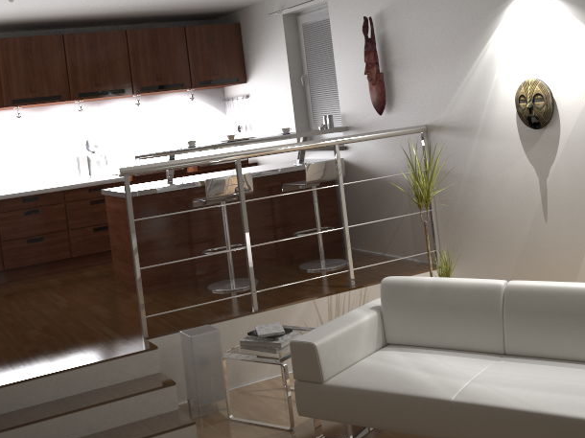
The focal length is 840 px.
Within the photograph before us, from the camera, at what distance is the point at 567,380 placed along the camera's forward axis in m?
3.87

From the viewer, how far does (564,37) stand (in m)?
4.84

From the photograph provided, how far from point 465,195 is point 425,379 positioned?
6.86 feet

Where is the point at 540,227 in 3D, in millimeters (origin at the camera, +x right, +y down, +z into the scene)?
(1549, 47, 5318)

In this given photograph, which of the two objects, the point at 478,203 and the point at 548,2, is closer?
the point at 548,2

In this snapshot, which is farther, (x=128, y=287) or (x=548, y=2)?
(x=128, y=287)

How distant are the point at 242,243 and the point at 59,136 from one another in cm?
287

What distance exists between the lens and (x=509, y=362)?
4196 mm

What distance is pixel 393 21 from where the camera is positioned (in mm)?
6258

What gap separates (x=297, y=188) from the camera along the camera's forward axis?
22.5 ft

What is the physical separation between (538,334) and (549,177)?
1.31 metres

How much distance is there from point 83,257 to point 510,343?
190 inches

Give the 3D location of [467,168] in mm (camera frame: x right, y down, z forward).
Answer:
(1210, -355, 5826)

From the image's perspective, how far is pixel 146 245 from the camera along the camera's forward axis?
653 cm

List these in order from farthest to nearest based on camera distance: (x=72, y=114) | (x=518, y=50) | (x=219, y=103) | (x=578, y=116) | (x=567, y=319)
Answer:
(x=219, y=103)
(x=72, y=114)
(x=518, y=50)
(x=578, y=116)
(x=567, y=319)

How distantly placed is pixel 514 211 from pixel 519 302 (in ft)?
4.40

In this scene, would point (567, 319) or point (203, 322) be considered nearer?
point (567, 319)

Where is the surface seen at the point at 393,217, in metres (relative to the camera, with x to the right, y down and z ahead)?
(0.80, -0.02, 6.73)

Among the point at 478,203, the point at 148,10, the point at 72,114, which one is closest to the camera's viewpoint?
the point at 478,203

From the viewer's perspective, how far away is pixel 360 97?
22.5 feet

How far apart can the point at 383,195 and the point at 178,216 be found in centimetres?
164

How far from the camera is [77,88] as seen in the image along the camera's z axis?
25.7 ft

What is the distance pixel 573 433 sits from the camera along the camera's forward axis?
354 cm
